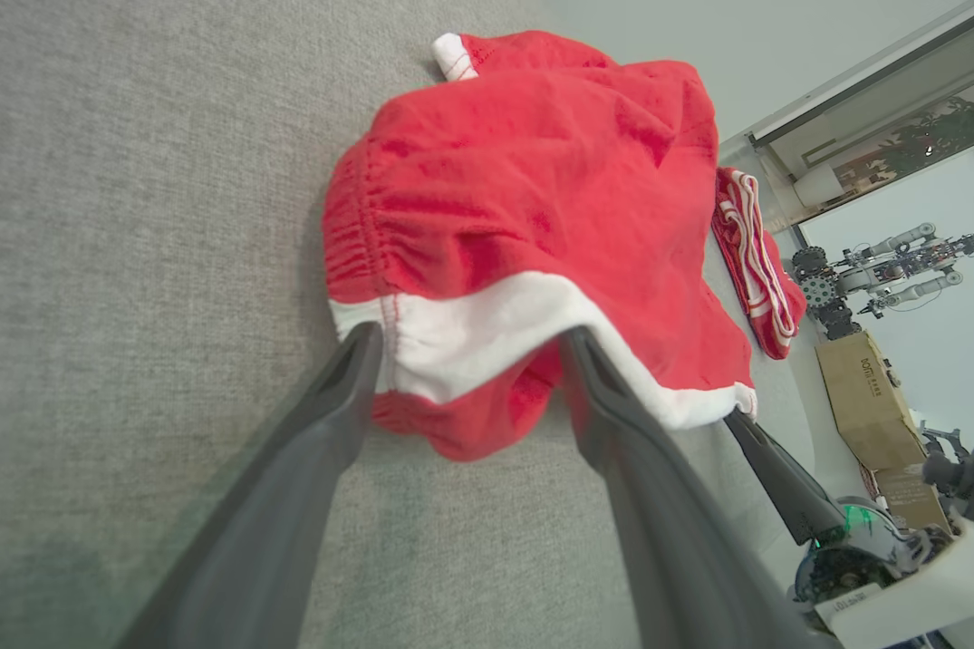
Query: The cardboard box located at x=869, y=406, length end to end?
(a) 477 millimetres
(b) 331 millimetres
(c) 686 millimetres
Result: c
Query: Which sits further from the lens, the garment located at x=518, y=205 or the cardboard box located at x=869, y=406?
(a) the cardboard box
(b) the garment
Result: a
